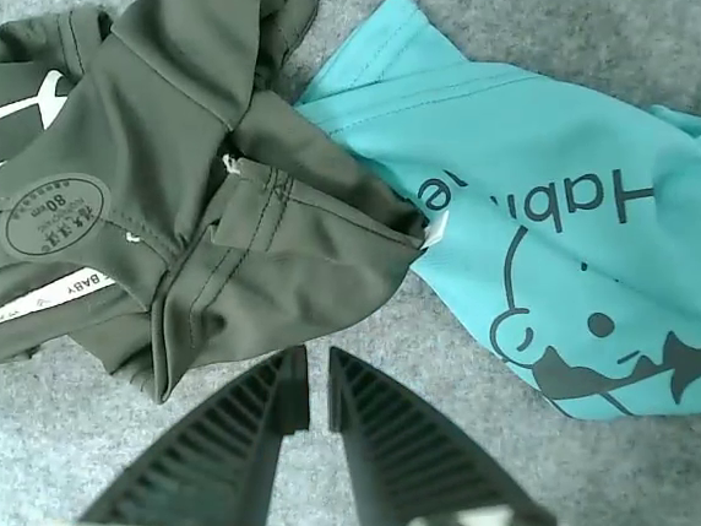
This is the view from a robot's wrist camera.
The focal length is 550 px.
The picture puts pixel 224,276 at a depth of 21.7 centimetres.
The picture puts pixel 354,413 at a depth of 10.9 centimetres.
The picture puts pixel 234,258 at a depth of 21.4 centimetres.
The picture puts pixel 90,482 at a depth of 27.0 centimetres.
